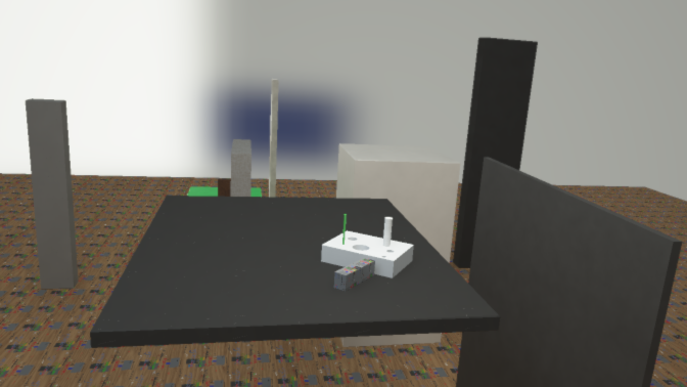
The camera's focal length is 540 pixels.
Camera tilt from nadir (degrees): 76
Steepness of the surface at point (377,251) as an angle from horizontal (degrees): 1
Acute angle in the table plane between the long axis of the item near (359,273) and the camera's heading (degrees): 34
